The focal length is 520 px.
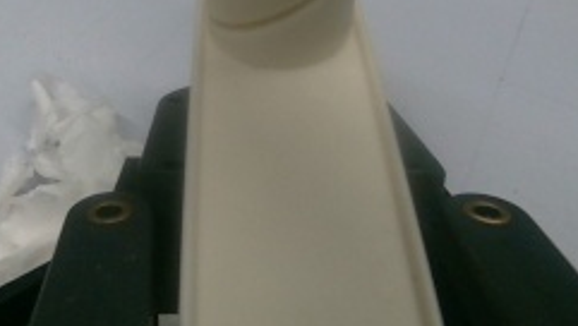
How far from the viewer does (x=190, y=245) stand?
2.84 inches

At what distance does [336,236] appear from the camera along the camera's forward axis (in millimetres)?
74

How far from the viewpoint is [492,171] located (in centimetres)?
17.9

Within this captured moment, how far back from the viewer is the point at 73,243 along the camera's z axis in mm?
66

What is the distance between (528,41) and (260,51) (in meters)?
0.17

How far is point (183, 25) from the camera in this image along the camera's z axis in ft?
0.67

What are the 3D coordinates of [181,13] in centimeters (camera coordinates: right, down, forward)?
(-4.5, -6.2, 20.9)

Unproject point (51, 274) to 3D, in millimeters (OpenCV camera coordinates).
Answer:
(-28, 13, 60)

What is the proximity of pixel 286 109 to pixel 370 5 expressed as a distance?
0.498ft

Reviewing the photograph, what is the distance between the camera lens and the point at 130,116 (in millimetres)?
174

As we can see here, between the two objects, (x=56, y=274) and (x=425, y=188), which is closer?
(x=56, y=274)

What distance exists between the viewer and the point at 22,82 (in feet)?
0.58

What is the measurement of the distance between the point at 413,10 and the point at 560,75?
0.06 meters

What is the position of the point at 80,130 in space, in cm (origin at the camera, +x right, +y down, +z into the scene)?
(-6.7, -1.0, 16.0)

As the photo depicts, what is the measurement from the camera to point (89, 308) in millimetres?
56

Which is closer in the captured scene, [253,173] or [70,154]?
[253,173]

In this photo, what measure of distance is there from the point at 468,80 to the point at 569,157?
0.04m

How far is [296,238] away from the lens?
0.07m

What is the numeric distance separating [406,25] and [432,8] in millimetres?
18

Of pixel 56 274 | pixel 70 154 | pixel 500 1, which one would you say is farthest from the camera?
pixel 500 1

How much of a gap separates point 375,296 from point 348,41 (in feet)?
0.18

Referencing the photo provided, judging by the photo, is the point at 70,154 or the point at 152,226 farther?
the point at 70,154

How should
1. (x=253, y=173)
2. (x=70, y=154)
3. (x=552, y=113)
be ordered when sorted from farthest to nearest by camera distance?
(x=552, y=113), (x=70, y=154), (x=253, y=173)
